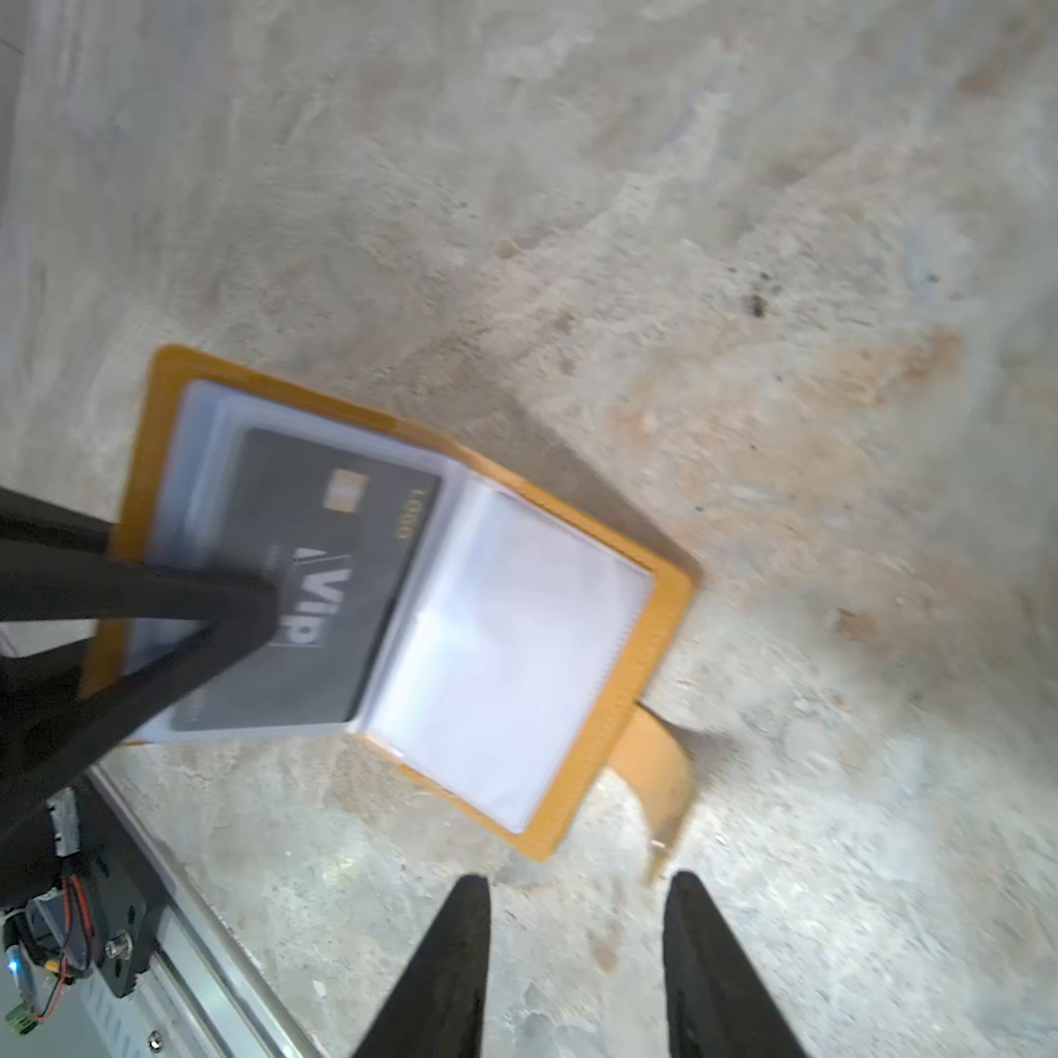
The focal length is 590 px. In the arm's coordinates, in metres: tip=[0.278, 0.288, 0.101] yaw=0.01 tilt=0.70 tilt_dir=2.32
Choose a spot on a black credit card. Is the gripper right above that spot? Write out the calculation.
Black credit card: pixel (338, 566)
Where the gripper would land: (726, 753)
Offset right in the image ~ -0.104 m
Offset up in the image ~ 0.050 m
Image right, in the arm's axes = (cos(yaw), sin(yaw)) = (cos(0.01), sin(0.01)) = (1.000, 0.010)
Image up, in the arm's axes = (-sin(yaw), cos(yaw)) = (-0.010, 1.000)
Move = offset right * image right + offset up * image up = -0.104 * (1.000, 0.010) + 0.050 * (-0.010, 1.000) = (-0.104, 0.049) m
New position = tip + move = (0.278, 0.288) + (-0.104, 0.049) = (0.174, 0.337) m
Distance to move = sqrt((-0.104)**2 + 0.049**2) = 0.115 m
Lined up (within 0.02 m)? 0.115 >= 0.02, so no
